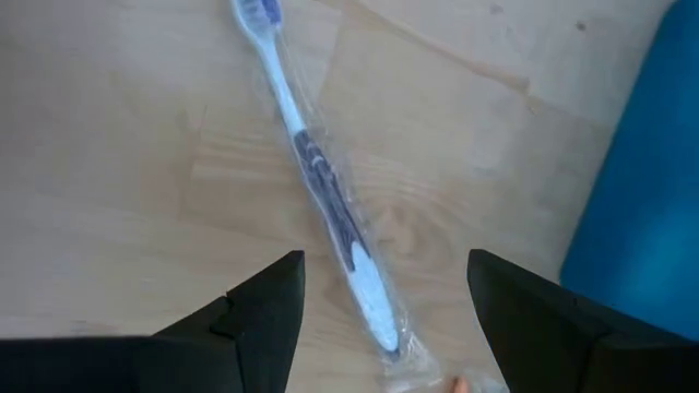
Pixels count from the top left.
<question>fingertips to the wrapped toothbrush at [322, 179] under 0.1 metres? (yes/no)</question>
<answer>yes</answer>
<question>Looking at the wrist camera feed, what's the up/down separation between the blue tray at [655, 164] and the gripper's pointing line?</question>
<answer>up 0.016 metres</answer>
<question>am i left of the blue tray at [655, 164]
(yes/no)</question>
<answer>yes</answer>
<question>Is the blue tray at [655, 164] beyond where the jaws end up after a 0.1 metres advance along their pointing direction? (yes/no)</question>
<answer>no</answer>
